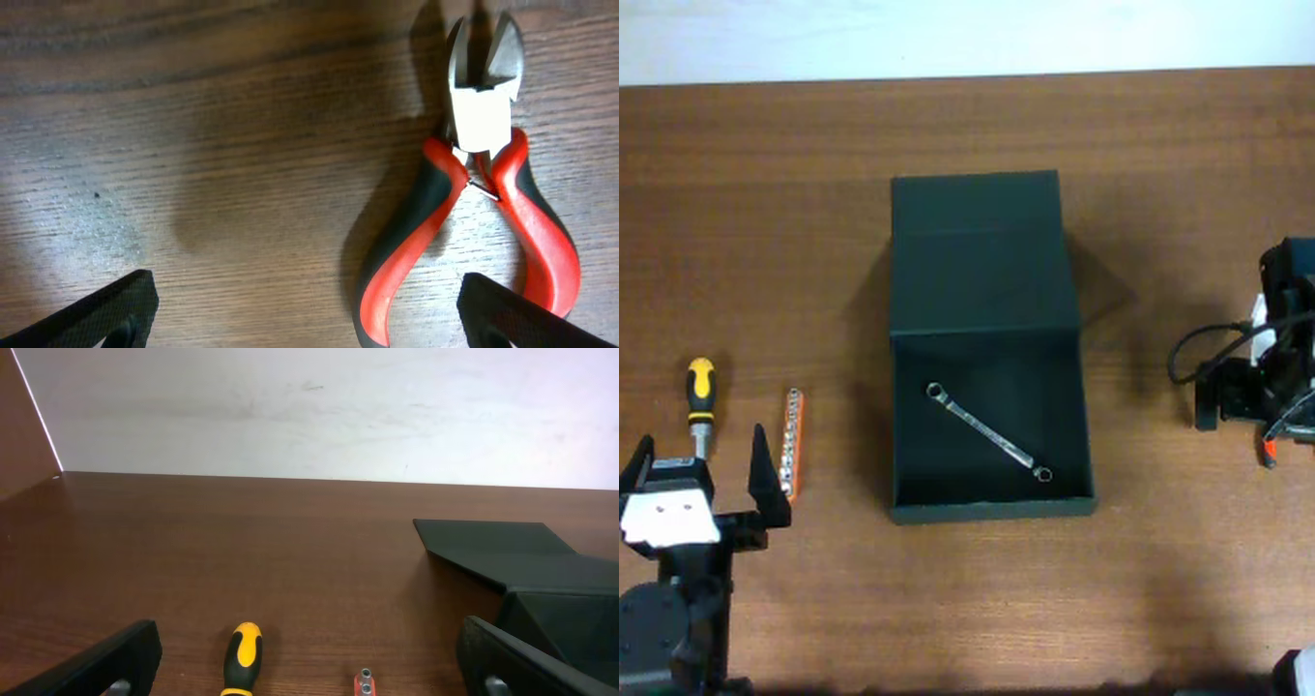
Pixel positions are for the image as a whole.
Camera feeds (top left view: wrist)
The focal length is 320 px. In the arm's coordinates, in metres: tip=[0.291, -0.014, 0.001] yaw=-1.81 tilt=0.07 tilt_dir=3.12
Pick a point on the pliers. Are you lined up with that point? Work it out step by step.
Pliers: at (476, 184)
Spot straight below the gripper: (306, 258)
Gap right in the image: about 0.046 m
Gap up in the image: about 0.034 m
Image right, in the arm's axes = (cos(yaw), sin(yaw)) = (cos(-1.81), sin(-1.81)) = (-0.237, -0.972)
Image up, in the arm's axes = (-sin(yaw), cos(yaw)) = (0.972, -0.237)
Move = gap right * image right + gap up * image up = 0.046 * (-0.237, -0.972) + 0.034 * (0.972, -0.237) = (0.022, -0.053) m
Target = tip + move = (0.291, -0.014) + (0.022, -0.053) = (0.313, -0.067) m
Length of the move = sqrt(0.022^2 + (-0.053)^2) = 0.057 m
Lined up (within 0.02 m)? 0.057 >= 0.02, so no
